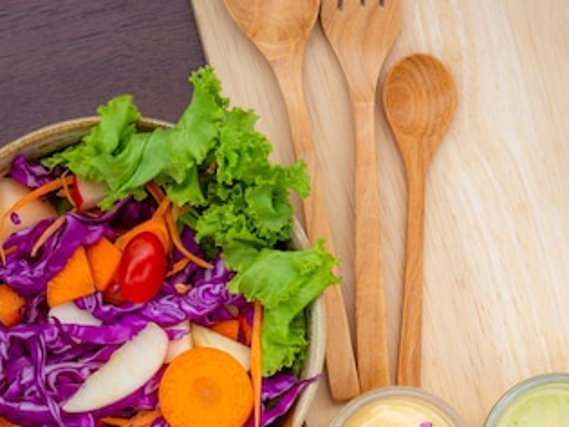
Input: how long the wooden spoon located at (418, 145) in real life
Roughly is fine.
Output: 14 cm.
